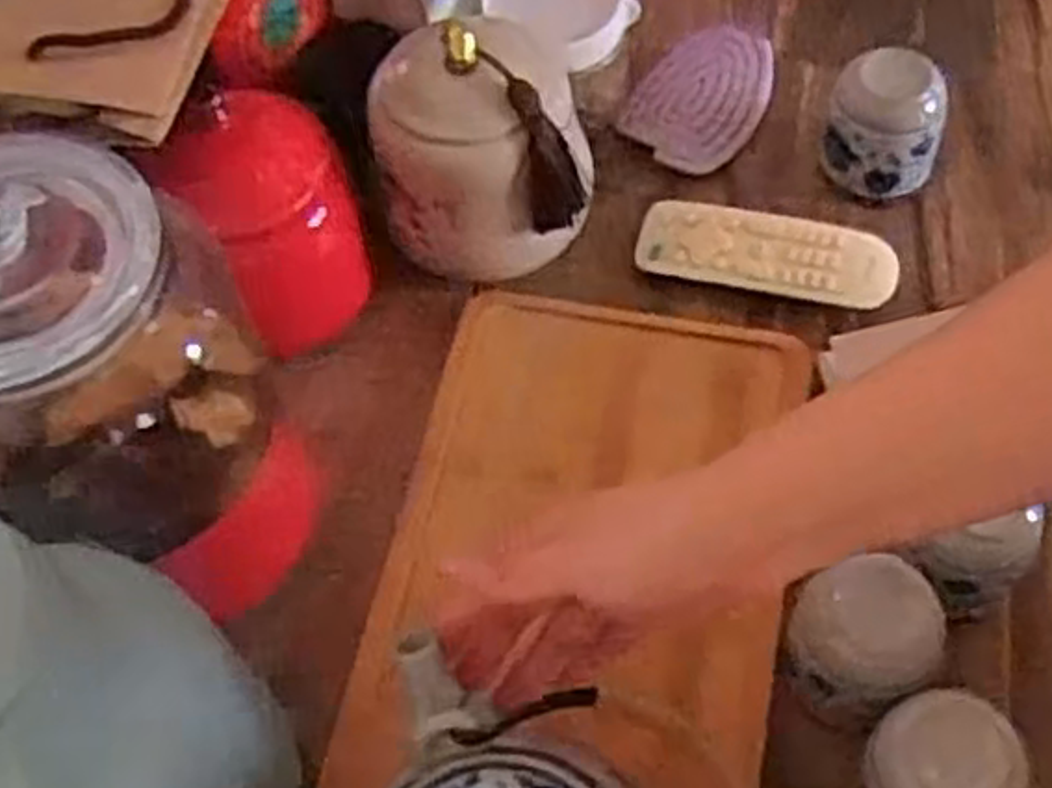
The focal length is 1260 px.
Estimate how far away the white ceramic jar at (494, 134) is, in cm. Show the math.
Edge pixels: (478, 15), (478, 286)
Real span ~ 14.6 cm
Span in pixels = 286 - 15 = 271 px
Distance from the camera = focal length * real span / span in pixels = 1260 * 14.6 / 271 = 67.9 cm
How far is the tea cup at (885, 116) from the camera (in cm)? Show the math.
Edge pixels: (885, 46), (885, 203)
Real span ~ 9.2 cm
Span in pixels = 203 - 46 = 157 px
Distance from the camera = focal length * real span / span in pixels = 1260 * 9.2 / 157 = 73.8 cm
